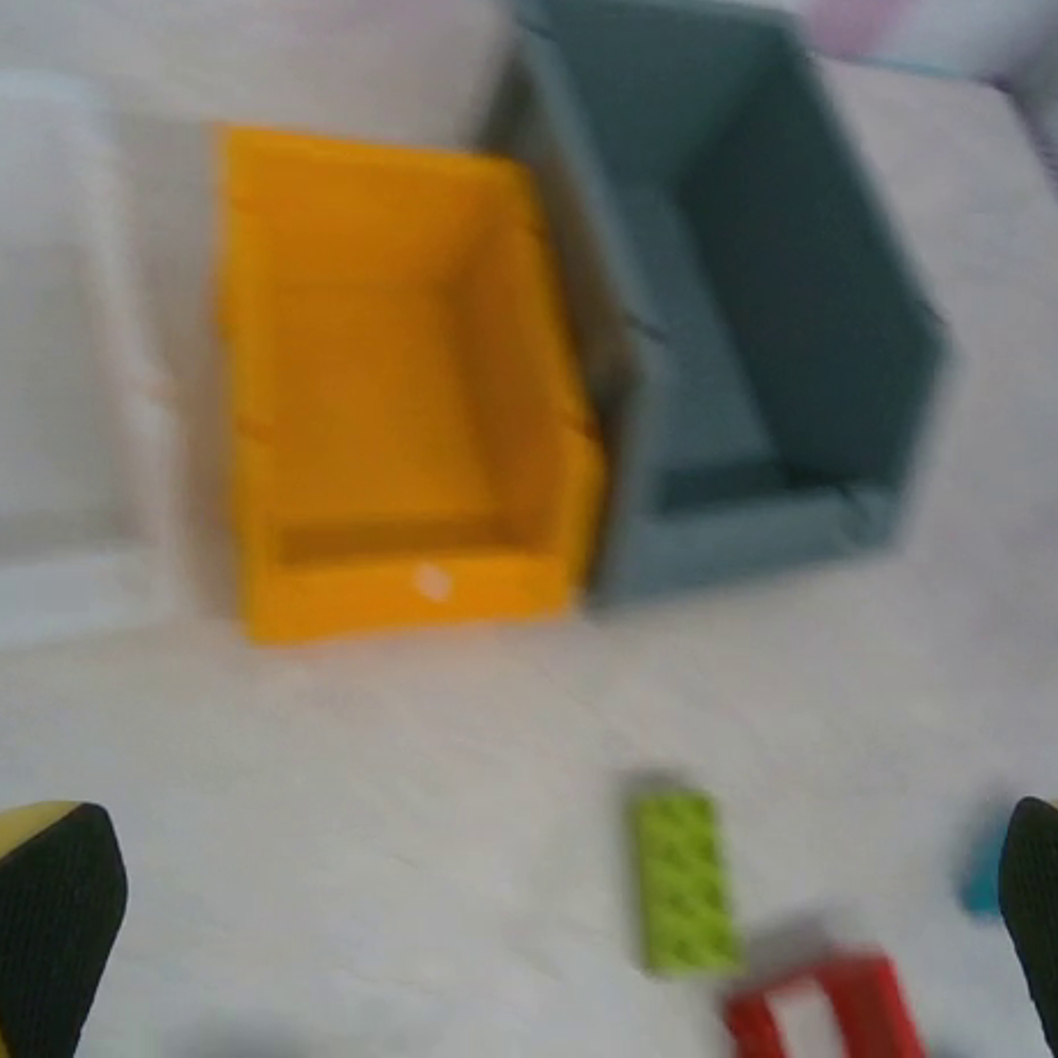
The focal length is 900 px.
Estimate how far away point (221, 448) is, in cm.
35.3
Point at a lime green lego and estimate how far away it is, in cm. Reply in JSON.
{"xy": [691, 937], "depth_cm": 32.5}
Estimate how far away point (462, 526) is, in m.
0.38
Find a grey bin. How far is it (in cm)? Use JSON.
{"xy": [763, 336], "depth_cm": 45.4}
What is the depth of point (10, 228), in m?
0.35
